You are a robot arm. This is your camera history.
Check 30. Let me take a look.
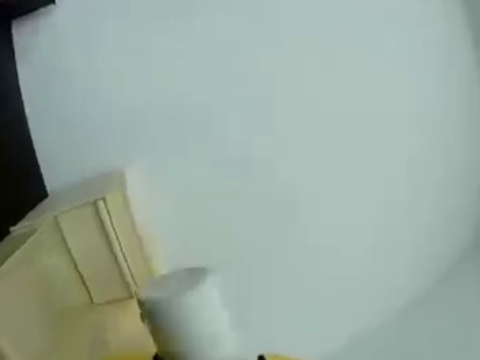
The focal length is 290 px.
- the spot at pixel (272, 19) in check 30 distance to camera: 54.5 centimeters.
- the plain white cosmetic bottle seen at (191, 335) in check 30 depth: 8.2 centimeters.
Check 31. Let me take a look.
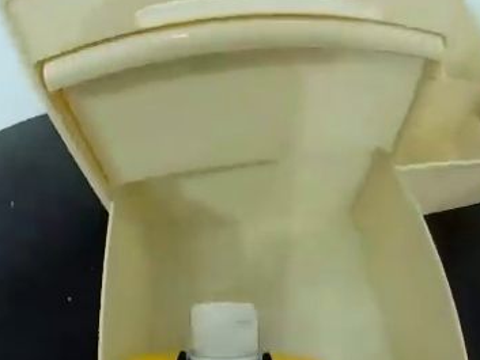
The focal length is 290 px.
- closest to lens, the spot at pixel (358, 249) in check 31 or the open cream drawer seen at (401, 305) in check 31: The open cream drawer seen at (401, 305) in check 31.
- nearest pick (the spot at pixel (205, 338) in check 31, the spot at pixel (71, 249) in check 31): The spot at pixel (205, 338) in check 31.
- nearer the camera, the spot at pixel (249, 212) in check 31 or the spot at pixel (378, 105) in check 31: The spot at pixel (378, 105) in check 31.
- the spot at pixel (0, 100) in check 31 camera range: 24.4 centimeters.
